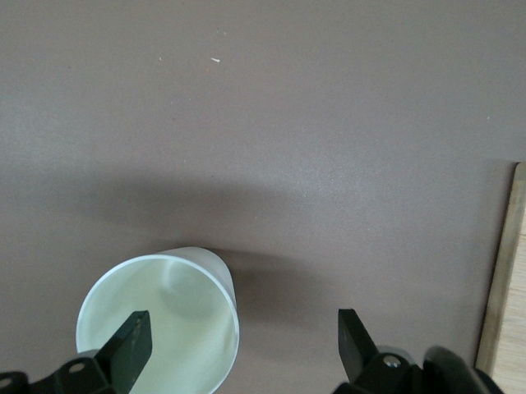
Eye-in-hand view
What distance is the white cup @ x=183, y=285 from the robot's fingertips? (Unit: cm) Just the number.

7.8

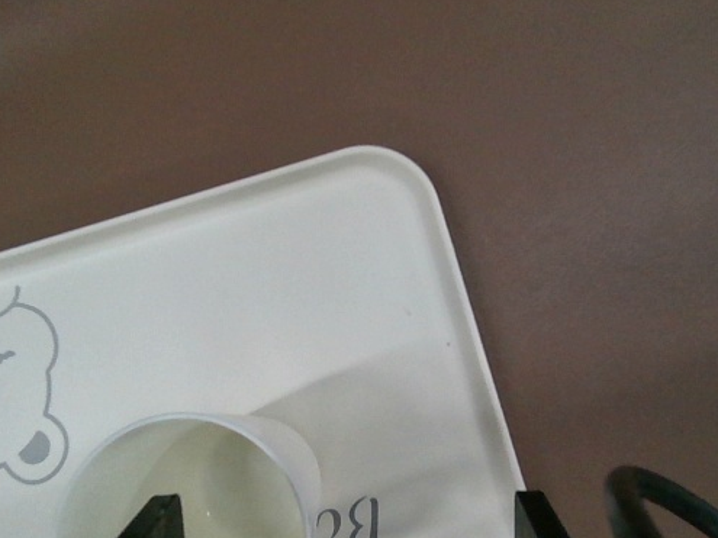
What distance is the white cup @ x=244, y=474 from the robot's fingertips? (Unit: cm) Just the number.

9.6

